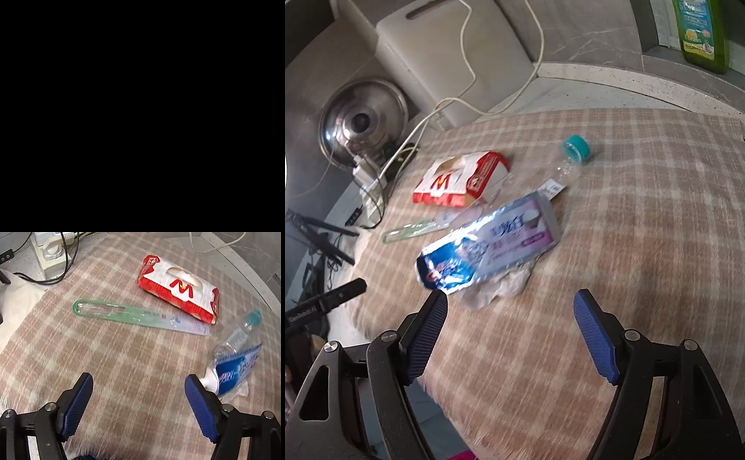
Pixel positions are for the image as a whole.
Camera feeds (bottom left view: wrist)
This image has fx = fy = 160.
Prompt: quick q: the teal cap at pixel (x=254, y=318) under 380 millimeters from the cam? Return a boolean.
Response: true

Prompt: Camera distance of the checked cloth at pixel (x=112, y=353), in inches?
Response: 7.7 inches

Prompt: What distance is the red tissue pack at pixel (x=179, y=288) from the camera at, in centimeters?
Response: 23.4 centimeters

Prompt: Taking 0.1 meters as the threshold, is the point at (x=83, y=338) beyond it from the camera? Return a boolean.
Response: true

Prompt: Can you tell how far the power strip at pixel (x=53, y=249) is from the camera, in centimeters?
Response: 19.3 centimeters

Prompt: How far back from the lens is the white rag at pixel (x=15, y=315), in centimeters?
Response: 17.8 centimeters

